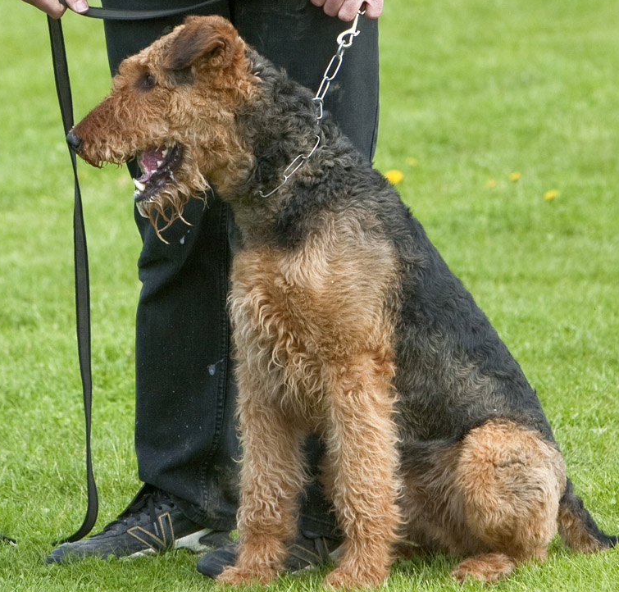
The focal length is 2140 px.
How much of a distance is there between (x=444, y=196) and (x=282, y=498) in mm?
9274

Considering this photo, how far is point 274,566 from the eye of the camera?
7751 millimetres

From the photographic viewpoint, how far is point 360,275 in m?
7.12

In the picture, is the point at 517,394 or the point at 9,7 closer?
the point at 517,394

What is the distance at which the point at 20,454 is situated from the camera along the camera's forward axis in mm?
10102

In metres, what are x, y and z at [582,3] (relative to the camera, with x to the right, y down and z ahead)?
(3.28, -3.51, 25.66)

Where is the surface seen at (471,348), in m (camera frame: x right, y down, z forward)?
(0.57, 0.18, 7.58)

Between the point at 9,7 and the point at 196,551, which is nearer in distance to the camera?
the point at 196,551

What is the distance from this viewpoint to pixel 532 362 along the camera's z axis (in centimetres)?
1151

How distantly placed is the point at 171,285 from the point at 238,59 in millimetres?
1631

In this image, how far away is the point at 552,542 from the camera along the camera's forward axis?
26.6 ft

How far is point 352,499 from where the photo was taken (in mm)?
7286

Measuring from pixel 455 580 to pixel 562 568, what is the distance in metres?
0.36

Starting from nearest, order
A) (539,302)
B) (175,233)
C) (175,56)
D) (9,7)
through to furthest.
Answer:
1. (175,56)
2. (175,233)
3. (539,302)
4. (9,7)

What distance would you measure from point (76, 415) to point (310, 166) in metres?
4.06

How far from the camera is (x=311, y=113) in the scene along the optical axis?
23.9 feet

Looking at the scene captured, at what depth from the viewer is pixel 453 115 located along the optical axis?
2007cm

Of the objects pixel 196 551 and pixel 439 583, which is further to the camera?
pixel 196 551

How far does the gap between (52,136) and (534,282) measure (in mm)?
7495

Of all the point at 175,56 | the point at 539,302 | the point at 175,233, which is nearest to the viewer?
the point at 175,56

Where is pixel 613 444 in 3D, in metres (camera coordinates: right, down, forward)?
(1.37, 0.67, 9.66)

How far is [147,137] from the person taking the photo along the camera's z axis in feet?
23.0

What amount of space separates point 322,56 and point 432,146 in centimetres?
1125
